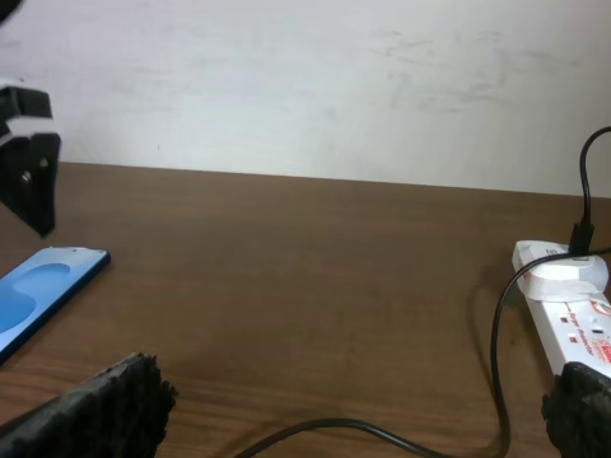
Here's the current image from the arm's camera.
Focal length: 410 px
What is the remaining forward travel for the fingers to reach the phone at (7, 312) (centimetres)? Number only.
20.5

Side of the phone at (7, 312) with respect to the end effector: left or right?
left

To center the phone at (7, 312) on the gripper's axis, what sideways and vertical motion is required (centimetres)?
left by 29.5; down by 13.3

